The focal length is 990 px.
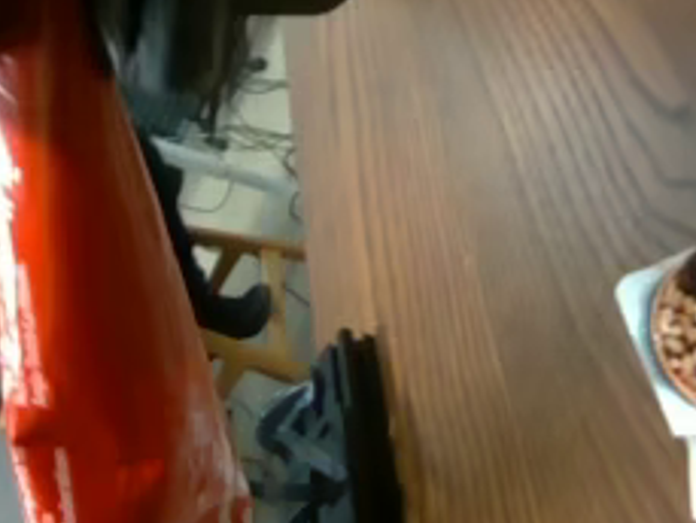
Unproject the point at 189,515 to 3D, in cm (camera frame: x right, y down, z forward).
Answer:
(-1.3, 2.1, 8.0)

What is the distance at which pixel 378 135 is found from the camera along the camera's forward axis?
0.599 meters

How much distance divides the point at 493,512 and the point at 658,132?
0.154 meters

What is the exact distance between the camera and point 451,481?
0.423 meters

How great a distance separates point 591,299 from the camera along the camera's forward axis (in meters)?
0.382

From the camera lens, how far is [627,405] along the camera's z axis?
346 millimetres

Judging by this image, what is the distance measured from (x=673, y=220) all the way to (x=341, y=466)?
0.180 metres

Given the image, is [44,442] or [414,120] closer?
[44,442]

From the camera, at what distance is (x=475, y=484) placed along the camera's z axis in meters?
0.407

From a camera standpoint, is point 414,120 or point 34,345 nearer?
point 34,345

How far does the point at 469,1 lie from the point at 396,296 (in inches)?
6.40

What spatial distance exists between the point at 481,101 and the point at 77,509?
44.5 cm

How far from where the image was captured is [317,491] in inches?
17.75

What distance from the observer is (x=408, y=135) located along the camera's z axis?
56.4 centimetres

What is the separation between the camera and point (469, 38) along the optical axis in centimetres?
53.3

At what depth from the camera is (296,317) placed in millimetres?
2421

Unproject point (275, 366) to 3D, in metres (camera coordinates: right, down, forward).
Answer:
(-0.173, 0.243, 2.264)

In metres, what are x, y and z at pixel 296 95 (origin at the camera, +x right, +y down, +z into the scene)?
(-0.042, -0.125, 0.763)

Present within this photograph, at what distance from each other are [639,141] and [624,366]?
88mm

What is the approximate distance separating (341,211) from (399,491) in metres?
0.213
